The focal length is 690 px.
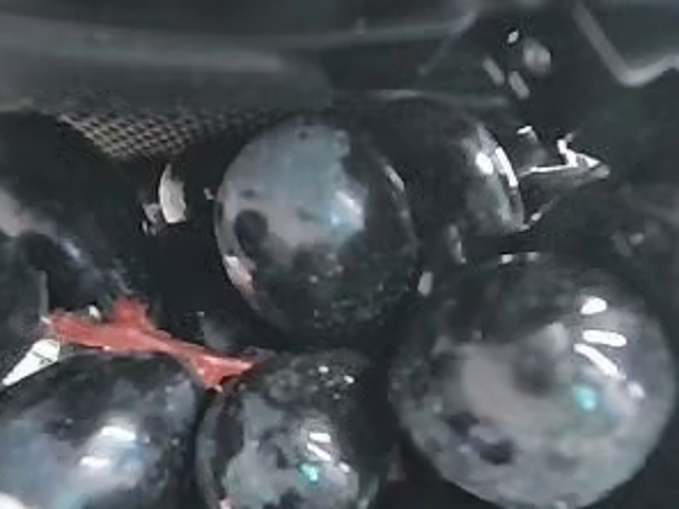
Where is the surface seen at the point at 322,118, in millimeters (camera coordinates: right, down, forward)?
(-2, -14, 76)

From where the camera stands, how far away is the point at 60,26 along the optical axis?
0.189 feet

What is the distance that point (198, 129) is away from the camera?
0.252 feet

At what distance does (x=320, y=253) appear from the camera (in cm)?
7.4

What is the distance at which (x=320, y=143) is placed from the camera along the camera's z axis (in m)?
0.076

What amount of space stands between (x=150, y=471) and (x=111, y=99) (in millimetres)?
37

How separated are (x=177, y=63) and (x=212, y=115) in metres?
0.013

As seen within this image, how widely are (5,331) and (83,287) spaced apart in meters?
0.012

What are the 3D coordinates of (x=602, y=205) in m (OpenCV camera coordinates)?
(0.026, -0.004, 0.077)

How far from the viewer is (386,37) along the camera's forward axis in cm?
6.5

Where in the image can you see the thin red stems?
(136, 333)

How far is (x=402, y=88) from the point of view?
73 millimetres

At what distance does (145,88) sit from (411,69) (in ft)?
0.081

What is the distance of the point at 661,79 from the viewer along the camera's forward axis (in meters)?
0.072

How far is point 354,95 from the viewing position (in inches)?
2.78
